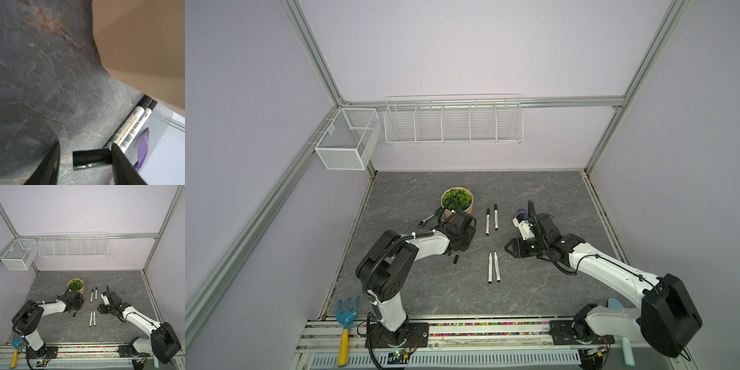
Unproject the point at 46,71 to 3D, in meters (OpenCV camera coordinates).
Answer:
(-0.031, -0.013, 0.066)

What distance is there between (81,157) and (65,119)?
32 mm

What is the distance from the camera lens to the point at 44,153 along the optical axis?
0.288 feet

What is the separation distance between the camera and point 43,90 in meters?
0.069

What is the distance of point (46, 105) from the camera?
0.074 m

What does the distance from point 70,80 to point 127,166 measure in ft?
0.223

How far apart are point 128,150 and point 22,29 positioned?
0.927ft

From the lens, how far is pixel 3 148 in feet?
0.208

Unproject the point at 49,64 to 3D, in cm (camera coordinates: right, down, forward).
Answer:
(-2.8, -1.7, 6.6)

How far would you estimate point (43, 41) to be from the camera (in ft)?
0.194

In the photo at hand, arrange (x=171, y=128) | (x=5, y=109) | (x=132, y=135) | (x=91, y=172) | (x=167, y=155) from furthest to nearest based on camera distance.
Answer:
(x=171, y=128)
(x=167, y=155)
(x=132, y=135)
(x=91, y=172)
(x=5, y=109)

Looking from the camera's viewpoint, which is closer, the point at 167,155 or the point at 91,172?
the point at 91,172

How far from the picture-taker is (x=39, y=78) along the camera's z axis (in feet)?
0.211

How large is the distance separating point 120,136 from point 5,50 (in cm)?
16.6

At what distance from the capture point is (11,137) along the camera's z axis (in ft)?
0.210

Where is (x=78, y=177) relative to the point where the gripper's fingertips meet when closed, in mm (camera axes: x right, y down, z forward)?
(-10, 57, 46)

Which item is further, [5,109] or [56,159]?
[56,159]

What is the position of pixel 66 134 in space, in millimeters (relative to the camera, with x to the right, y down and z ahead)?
(-25, 38, 98)

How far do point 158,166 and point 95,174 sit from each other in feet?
1.838

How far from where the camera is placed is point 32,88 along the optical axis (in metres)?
0.063

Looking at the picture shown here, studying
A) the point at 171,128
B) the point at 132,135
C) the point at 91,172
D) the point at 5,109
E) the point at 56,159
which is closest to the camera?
the point at 5,109

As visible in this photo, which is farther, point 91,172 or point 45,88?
point 91,172

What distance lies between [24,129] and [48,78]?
0.123 ft

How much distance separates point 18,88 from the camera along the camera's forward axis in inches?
2.28

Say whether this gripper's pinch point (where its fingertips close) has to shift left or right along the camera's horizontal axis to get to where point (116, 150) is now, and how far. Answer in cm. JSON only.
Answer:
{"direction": "right", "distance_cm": 2.8}

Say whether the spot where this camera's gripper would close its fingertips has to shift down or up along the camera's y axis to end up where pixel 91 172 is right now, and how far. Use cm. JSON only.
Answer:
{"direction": "down", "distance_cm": 6.6}

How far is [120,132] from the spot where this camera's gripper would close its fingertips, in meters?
0.090
